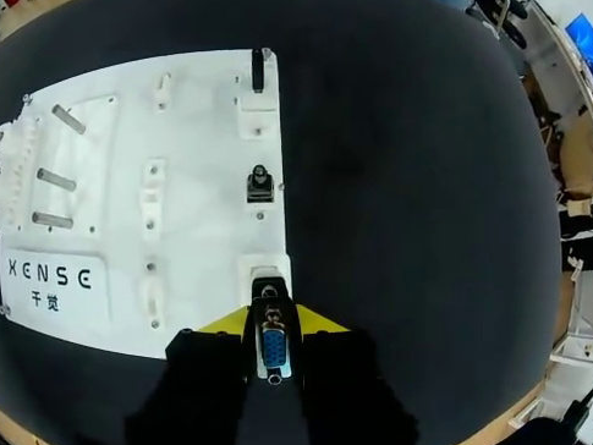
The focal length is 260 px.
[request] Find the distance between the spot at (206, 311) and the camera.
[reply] 164 millimetres
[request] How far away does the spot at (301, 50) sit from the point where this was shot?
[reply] 207 millimetres
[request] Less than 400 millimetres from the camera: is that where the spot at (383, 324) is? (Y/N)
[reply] Y
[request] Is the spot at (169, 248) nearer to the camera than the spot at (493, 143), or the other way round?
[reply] the spot at (169, 248)
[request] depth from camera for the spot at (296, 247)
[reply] 184 millimetres
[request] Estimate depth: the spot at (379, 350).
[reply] 186 millimetres
